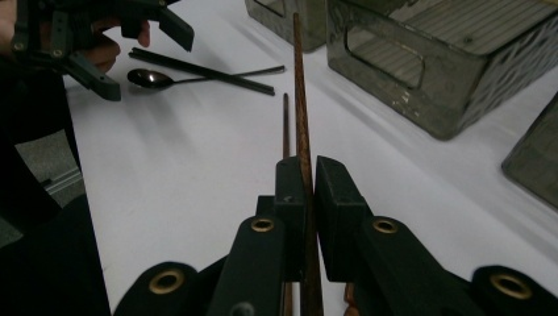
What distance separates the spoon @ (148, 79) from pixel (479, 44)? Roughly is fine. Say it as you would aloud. Thirty-six centimetres.
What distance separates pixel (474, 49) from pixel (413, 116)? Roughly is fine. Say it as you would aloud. Twelve centimetres.
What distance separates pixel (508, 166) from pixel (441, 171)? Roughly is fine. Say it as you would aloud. Four centimetres.
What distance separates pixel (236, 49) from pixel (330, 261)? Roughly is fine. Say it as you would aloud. Thirty-four centimetres.
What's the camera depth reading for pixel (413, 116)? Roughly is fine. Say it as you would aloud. Twenty-three centimetres.
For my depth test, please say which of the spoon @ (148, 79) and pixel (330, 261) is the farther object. The spoon @ (148, 79).
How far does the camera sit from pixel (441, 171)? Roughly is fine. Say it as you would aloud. Twenty-one centimetres.
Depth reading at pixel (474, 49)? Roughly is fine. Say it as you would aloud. Twenty-eight centimetres.
